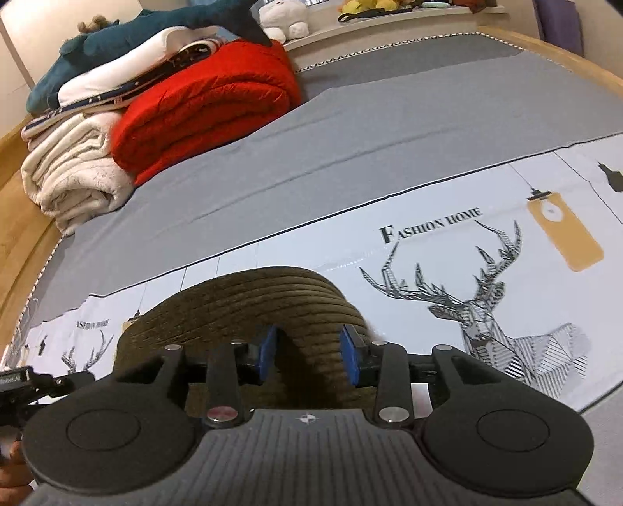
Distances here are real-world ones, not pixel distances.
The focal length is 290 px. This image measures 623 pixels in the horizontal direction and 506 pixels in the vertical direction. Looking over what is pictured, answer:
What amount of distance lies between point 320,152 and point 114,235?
2.037 ft

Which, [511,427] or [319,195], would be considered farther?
[319,195]

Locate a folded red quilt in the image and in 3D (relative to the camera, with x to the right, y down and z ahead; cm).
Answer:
(206, 104), at (-26.3, -41.3, 64.8)

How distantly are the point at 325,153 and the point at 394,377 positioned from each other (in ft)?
1.617

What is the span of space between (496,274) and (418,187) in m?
0.167

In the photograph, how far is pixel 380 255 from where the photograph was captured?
32.1 cm

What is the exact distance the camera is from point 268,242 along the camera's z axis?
40.9cm

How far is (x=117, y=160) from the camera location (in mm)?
754

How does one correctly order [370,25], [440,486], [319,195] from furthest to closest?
[370,25] → [319,195] → [440,486]

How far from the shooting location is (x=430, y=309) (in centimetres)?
25.9

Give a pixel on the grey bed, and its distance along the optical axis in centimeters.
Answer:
(349, 127), 54.4 centimeters

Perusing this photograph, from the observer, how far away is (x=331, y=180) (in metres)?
0.448

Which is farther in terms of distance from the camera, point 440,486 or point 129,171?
point 129,171

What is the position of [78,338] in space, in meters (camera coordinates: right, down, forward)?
(-0.480, 0.158, 0.456)

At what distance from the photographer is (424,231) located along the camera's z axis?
0.317m

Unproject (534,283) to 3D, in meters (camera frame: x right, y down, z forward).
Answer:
(0.224, 0.020, 0.223)

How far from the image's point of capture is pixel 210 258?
439 mm

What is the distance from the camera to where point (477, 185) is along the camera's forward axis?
0.327m

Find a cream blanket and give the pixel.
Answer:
(73, 175)

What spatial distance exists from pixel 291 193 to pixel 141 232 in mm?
415
